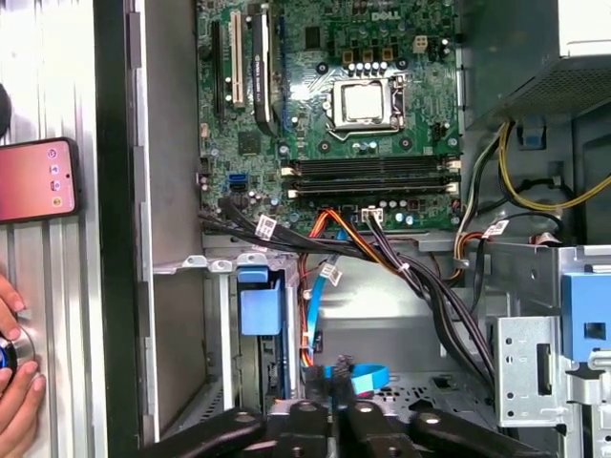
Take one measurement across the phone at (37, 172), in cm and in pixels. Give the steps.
Physical span ≈ 8.0 cm
Edges: (35, 140), (42, 219)
Apparent span = √((42 − 35)² + (219 − 140)²) = 79 px
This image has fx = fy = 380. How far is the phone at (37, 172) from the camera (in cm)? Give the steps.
Distance = focal length × physical span ÷ apparent span = 380 × 8.0 ÷ 79 = 38.5 cm
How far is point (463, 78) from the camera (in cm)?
35.2
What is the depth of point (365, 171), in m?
0.35
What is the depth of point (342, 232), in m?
0.32
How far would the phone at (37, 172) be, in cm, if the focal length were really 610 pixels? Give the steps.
Distance = focal length × physical span ÷ apparent span = 610 × 8.0 ÷ 79 = 61.8 cm
